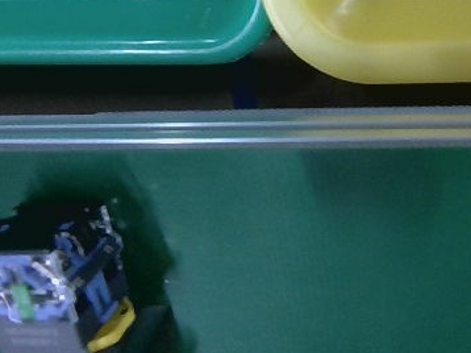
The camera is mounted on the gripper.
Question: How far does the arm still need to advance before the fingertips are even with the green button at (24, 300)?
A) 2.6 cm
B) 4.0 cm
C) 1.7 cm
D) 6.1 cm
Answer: B

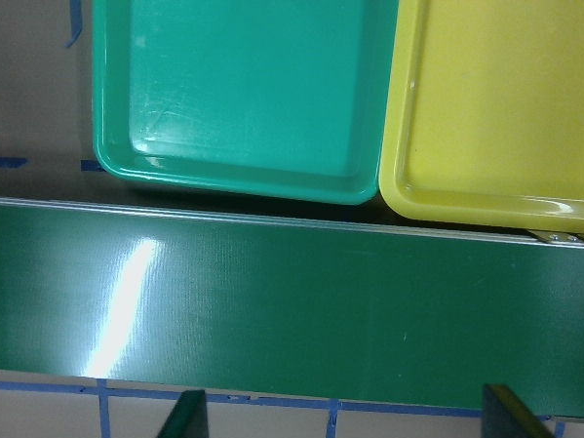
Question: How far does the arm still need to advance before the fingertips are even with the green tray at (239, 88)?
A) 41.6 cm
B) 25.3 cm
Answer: B

